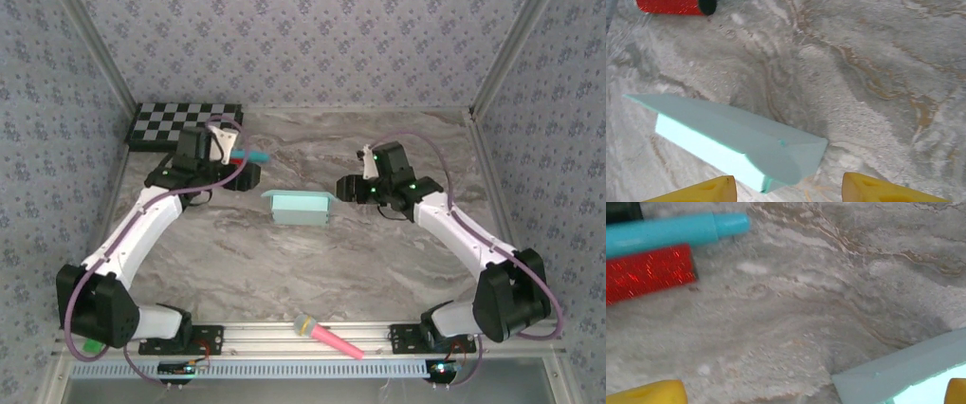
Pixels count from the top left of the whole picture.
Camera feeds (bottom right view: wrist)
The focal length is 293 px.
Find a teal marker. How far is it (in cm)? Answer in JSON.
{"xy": [650, 234], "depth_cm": 27.7}
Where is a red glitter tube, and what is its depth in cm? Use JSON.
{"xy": [628, 277], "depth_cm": 25.8}
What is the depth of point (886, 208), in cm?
38.4
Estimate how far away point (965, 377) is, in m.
0.208
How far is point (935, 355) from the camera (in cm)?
20.6
